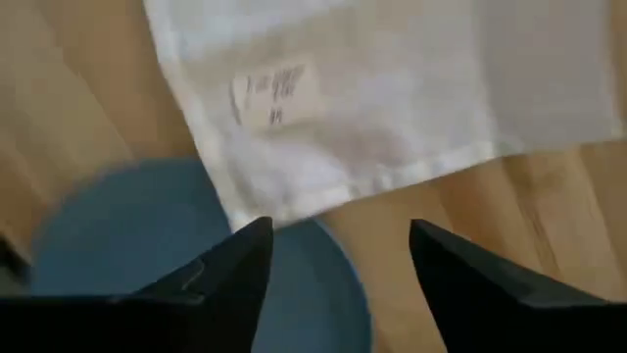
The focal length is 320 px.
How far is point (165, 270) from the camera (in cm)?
24.5
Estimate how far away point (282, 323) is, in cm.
24.5
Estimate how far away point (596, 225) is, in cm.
21.1
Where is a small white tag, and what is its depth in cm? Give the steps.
Location: (277, 98)
Opposite edges: (236, 104), (318, 84)
Span in the image = √((318 − 236)² + (104 − 84)²) = 84 px
True span ≈ 5.6 cm
Depth = focal length × true span ÷ span in the image = 320 × 5.6 ÷ 84 = 21.3 cm
